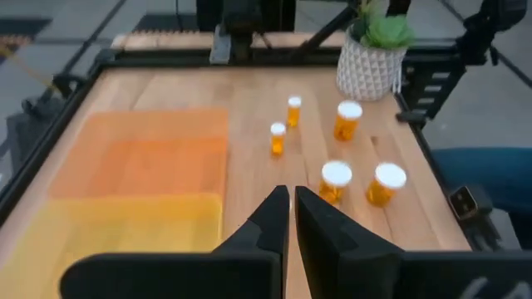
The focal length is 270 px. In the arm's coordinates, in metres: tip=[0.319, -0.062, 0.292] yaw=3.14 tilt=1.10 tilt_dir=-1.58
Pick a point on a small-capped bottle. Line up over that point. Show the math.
Small-capped bottle: pixel (294, 100)
Where the gripper would land: below the picture
Offset right in the picture: about 0.042 m
Offset up in the picture: about 0.366 m
Picture right, in the arm's axes = (cos(yaw), sin(yaw)) = (cos(3.14), sin(3.14)) = (-1.000, 0.002)
Picture up, in the arm's axes = (-sin(yaw), cos(yaw)) = (-0.002, -1.000)
Move = offset right * picture right + offset up * picture up = 0.042 * (-1.000, 0.002) + 0.366 * (-0.002, -1.000) = (-0.043, -0.366) m
New position = tip + move = (0.319, -0.062) + (-0.043, -0.366) = (0.276, -0.428) m
Distance to move = sqrt((-0.043)^2 + (-0.366)^2) = 0.369 m
Lined up before moving (within 0.02 m)? 0.369 >= 0.02, so no
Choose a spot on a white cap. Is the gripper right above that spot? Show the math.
White cap: pixel (337, 174)
Where the gripper would land: below the picture
Offset right in the picture: about 0.095 m
Offset up in the picture: about 0.187 m
Picture right, in the arm's axes = (cos(yaw), sin(yaw)) = (cos(3.14), sin(3.14)) = (-1.000, 0.002)
Picture up, in the arm's axes = (-sin(yaw), cos(yaw)) = (-0.002, -1.000)
Move = offset right * picture right + offset up * picture up = 0.095 * (-1.000, 0.002) + 0.187 * (-0.002, -1.000) = (-0.095, -0.187) m
New position = tip + move = (0.319, -0.062) + (-0.095, -0.187) = (0.224, -0.249) m
Distance to move = sqrt((-0.095)^2 + (-0.187)^2) = 0.210 m
Lined up (within 0.02 m)? 0.210 >= 0.02, so no
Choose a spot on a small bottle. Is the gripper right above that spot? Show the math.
Small bottle: pixel (350, 109)
Where the gripper would land: below the picture
Offset right in the picture: about 0.142 m
Offset up in the picture: about 0.334 m
Picture right, in the arm's axes = (cos(yaw), sin(yaw)) = (cos(3.14), sin(3.14)) = (-1.000, 0.002)
Picture up, in the arm's axes = (-sin(yaw), cos(yaw)) = (-0.002, -1.000)
Move = offset right * picture right + offset up * picture up = 0.142 * (-1.000, 0.002) + 0.334 * (-0.002, -1.000) = (-0.143, -0.334) m
New position = tip + move = (0.319, -0.062) + (-0.143, -0.334) = (0.176, -0.396) m
Distance to move = sqrt((-0.143)^2 + (-0.334)^2) = 0.363 m
Lined up (within 0.02 m)? 0.363 >= 0.02, so no
